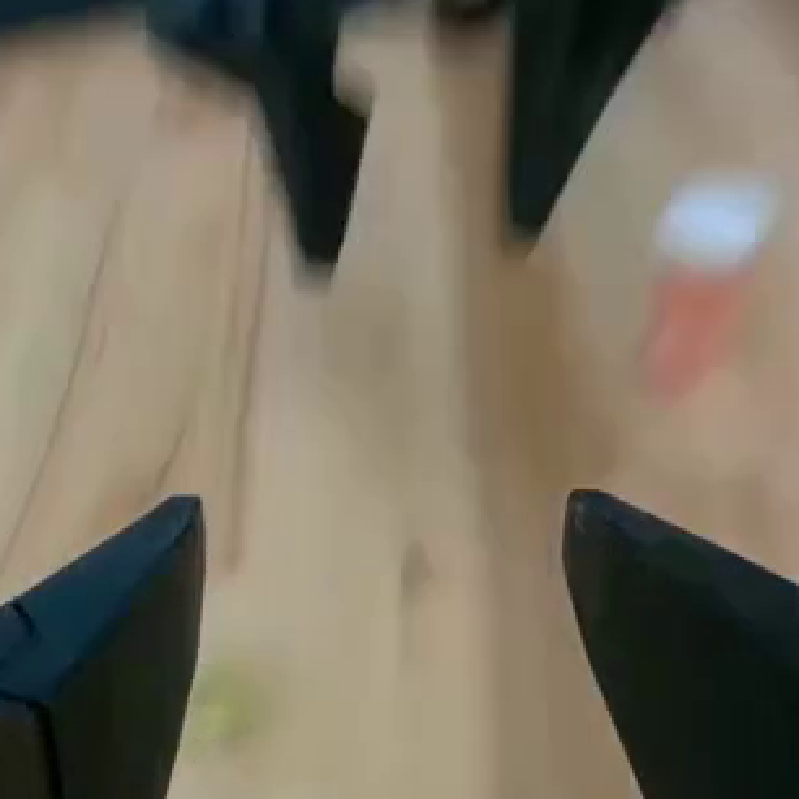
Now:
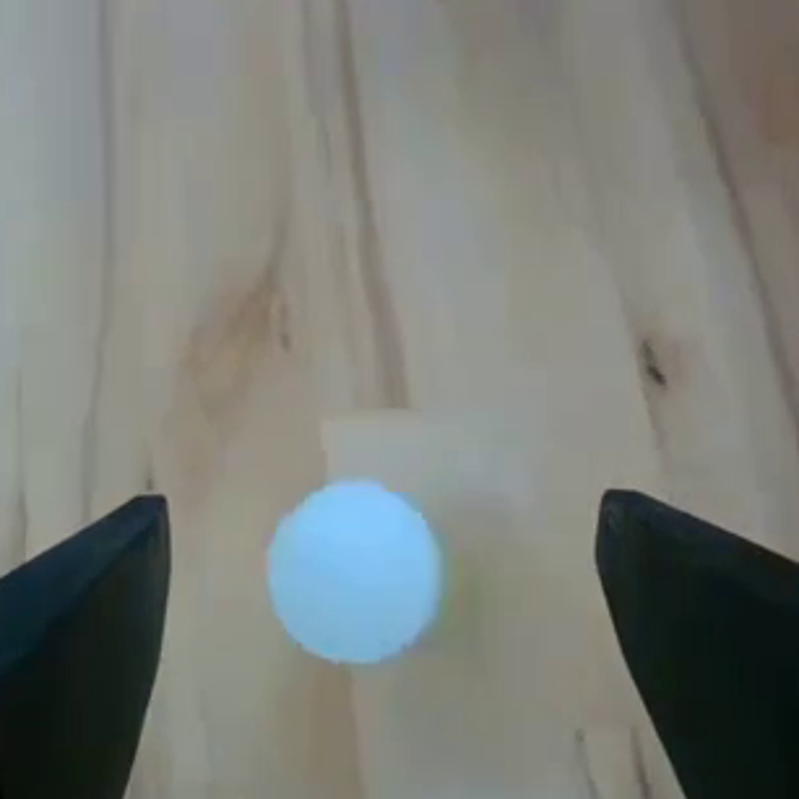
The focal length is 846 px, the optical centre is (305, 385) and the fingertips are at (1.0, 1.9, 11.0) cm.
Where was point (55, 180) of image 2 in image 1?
[31, 380]
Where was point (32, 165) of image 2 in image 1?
[18, 367]
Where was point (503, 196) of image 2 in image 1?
[335, 447]
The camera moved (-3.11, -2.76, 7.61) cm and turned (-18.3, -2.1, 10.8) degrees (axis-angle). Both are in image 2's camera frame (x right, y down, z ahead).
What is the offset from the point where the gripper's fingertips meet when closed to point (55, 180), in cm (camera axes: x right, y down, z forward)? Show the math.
In image 1: (31, 380)
Lens distortion: small
Without the rotation = (31, 380) rotated by (18.3, 2.1, -10.8) degrees = (32, 155)
Disparity in y = 155 - 180 = -25 px
Pixels from centre = 155 - 385 = -230 px
Depth = (focal length × move down - pixels from centre × move ahead) / disparity = (846 × (-2.76) - (-230) × 7.61) / (-25) = (-2334.96 - (-1750.3)) / (-25) = -584.66 / (-25) = 23.4 cm
Right of the camera = (x - centre x) × depth / focal length = (55 - 305) × 23.4 / 846 = -6.9 cm
Down from the camera = (y - centre y) × depth / focal length = (180 - 385) × 23.4 / 846 = -5.7 cm
From the fingertips = (right, down, depth) - fingertips = (-6.9, -5.7, 23.4) - (1.0, 1.9, 11.0) = (-7.9, -7.6, 12.4) cm
Would closing now pinch that exact spot? no
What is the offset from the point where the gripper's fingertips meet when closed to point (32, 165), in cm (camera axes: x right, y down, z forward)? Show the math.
In image 1: (18, 367)
Lens distortion: small
Without the rotation = (18, 367) rotated by (18.3, 2.1, -10.8) degrees = (15, 144)
Disparity in y = 144 - 165 = -21 px
Pixels from centre = 144 - 385 = -241 px
Depth = (focal length × move down - pixels from centre × move ahead) / disparity = (846 × (-2.76) - (-241) × 7.61) / (-21) = (-2334.96 - (-1834.01)) / (-21) = -500.95 / (-21) = 23.9 cm
Right of the camera = (x - centre x) × depth / focal length = (32 - 305) × 23.9 / 846 = -7.7 cm
Down from the camera = (y - centre y) × depth / focal length = (165 - 385) × 23.9 / 846 = -6.2 cm
From the fingertips = (right, down, depth) - fingertips = (-7.7, -6.2, 23.9) - (1.0, 1.9, 11.0) = (-8.7, -8.1, 12.9) cm
Would closing now pinch that exact spot? no
